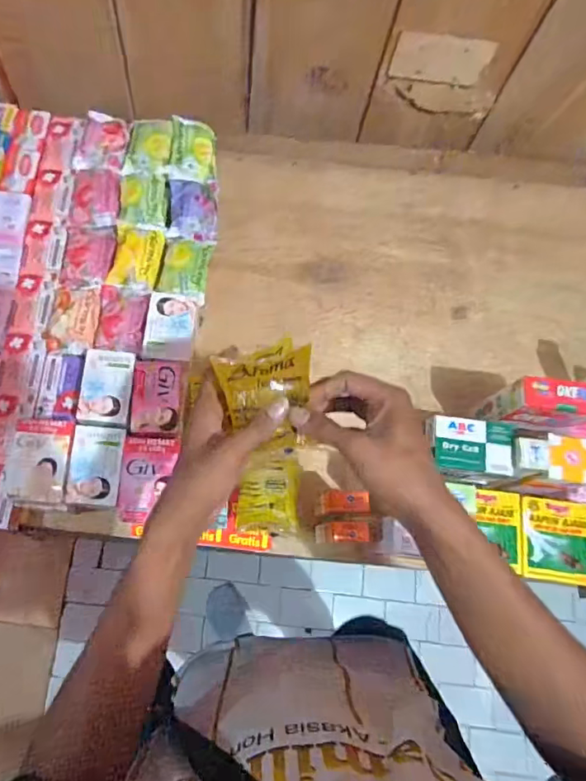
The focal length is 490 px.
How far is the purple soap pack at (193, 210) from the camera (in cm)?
69.2
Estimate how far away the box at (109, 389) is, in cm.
61.4
